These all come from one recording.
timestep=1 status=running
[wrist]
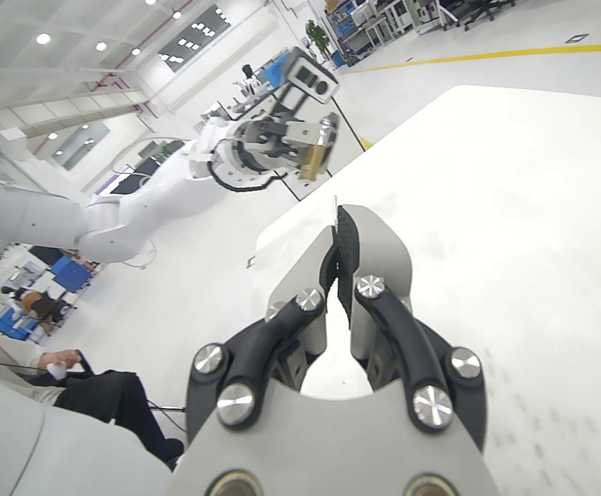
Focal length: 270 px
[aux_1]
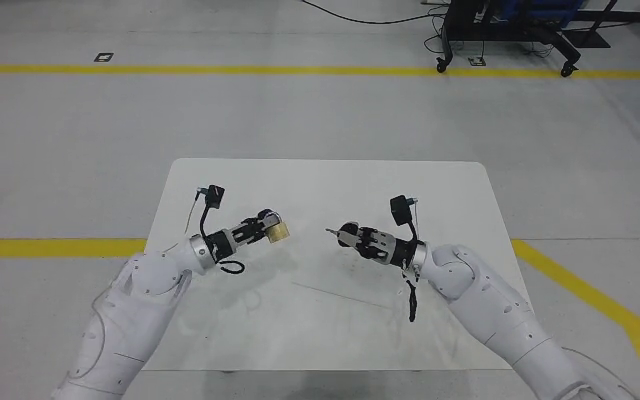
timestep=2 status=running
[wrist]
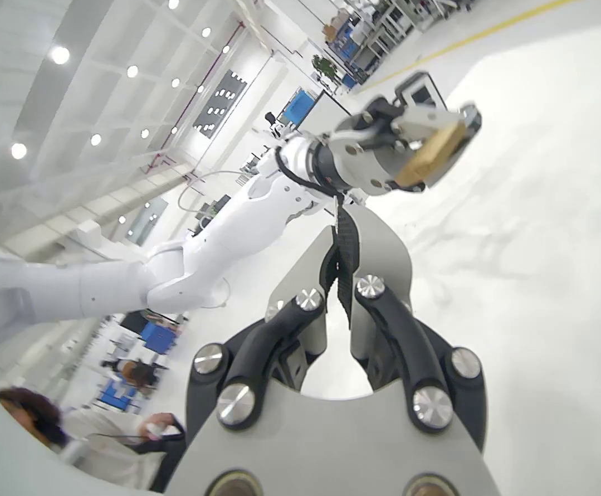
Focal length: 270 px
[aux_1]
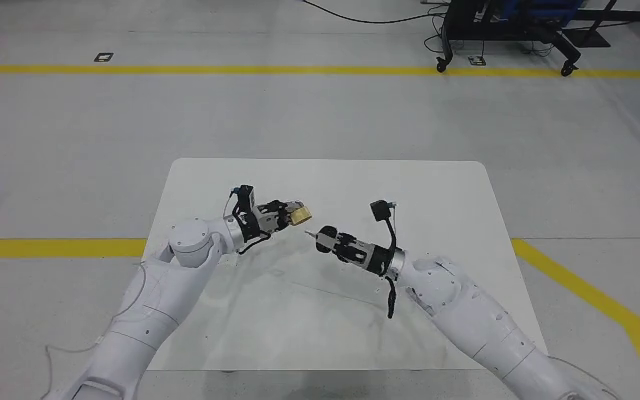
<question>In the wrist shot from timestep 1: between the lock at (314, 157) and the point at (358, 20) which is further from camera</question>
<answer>the point at (358, 20)</answer>
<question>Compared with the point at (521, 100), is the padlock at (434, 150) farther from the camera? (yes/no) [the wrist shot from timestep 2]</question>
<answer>no</answer>
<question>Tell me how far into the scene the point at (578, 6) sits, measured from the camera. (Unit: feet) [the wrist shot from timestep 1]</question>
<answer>5.4 feet</answer>
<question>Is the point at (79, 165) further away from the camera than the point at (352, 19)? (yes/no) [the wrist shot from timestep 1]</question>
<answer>yes</answer>
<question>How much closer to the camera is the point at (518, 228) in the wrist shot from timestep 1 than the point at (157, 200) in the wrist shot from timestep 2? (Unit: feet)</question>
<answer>18.8 feet</answer>
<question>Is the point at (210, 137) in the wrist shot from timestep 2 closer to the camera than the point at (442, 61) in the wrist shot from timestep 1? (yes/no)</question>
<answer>no</answer>
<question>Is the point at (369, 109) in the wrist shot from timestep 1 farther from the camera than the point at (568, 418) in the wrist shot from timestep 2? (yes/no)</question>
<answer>yes</answer>
